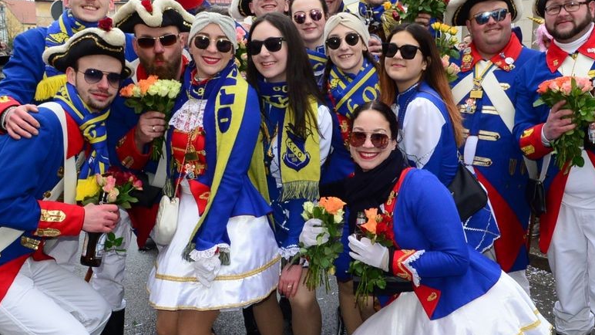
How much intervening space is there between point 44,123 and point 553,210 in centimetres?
270

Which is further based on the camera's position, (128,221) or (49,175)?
(128,221)

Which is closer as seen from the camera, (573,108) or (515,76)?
(573,108)

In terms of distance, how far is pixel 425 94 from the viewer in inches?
130

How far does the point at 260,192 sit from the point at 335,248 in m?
0.74

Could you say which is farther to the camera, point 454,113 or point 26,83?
point 26,83

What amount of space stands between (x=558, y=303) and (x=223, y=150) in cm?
210

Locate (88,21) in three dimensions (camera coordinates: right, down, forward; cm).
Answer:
(-132, -93, 425)

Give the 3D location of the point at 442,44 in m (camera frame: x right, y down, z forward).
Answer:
(0.86, -0.73, 3.78)

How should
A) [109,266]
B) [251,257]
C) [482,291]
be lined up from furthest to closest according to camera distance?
[109,266], [251,257], [482,291]

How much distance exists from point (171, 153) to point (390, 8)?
1.70 meters

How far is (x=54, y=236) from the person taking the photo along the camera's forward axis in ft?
10.6

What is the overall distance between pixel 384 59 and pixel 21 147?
1864 millimetres

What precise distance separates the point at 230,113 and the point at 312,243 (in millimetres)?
825

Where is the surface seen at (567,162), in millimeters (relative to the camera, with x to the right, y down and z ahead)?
(1451, -28, 3357)

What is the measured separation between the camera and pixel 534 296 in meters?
5.54

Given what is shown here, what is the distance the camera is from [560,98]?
3131 millimetres

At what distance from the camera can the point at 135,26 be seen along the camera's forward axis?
13.2 ft

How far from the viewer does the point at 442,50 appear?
378cm

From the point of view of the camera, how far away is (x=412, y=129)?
3.27 meters

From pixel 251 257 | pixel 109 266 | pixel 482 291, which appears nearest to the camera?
pixel 482 291

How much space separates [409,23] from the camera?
3.41m

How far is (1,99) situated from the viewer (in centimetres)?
367
